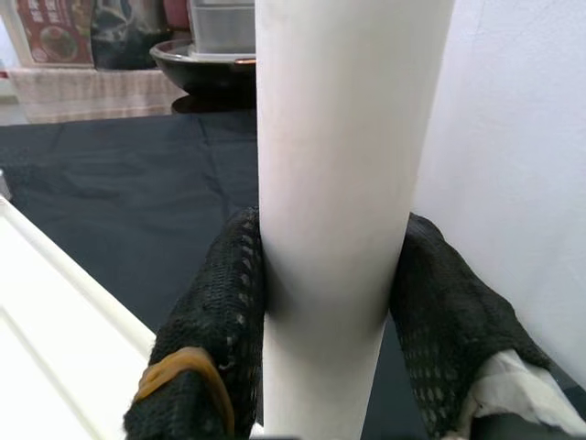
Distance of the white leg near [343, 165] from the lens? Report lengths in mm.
Around 63 millimetres.
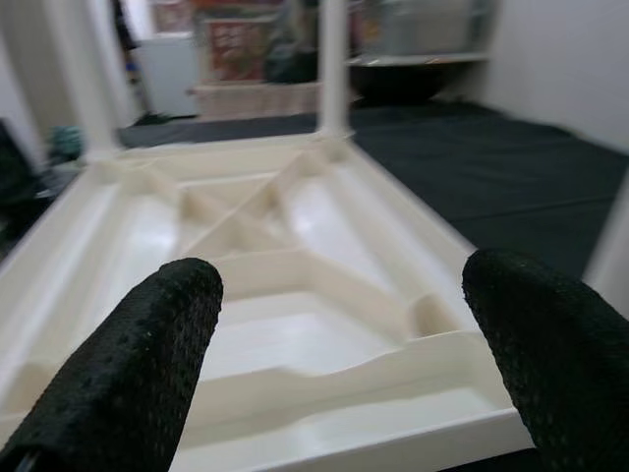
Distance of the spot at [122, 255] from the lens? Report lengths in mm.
Around 358 millimetres.
